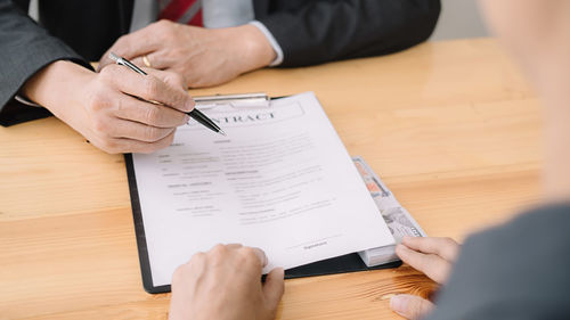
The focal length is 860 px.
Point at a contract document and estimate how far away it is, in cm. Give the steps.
Location: (255, 190)
Endpoints: (139, 193), (365, 186)
Apparent span = √((365 - 139)² + (193 - 186)²) = 226 px
Real span ≈ 20.6 cm
Depth = focal length × real span / apparent span = 860 × 20.6 / 226 = 78.4 cm
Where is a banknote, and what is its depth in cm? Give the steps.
Location: (389, 214)
Endpoints: (361, 157), (397, 259)
Apparent span = √((397 - 361)² + (259 - 157)²) = 108 px
Real span ≈ 9.8 cm
Depth = focal length × real span / apparent span = 860 × 9.8 / 108 = 78.0 cm
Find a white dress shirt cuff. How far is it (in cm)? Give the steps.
Location: (271, 42)
Endpoints: (257, 21), (281, 63)
Apparent span = √((281 - 257)² + (63 - 21)²) = 48 px
Real span ≈ 5.5 cm
Depth = focal length × real span / apparent span = 860 × 5.5 / 48 = 98.5 cm
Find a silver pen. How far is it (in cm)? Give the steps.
Location: (190, 114)
Endpoints: (110, 52), (225, 134)
Apparent span = √((225 - 110)² + (134 - 52)²) = 141 px
Real span ≈ 13.2 cm
Depth = focal length × real span / apparent span = 860 × 13.2 / 141 = 80.5 cm
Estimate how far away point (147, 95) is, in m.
0.768
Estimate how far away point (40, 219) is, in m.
0.752
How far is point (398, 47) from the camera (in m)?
1.053
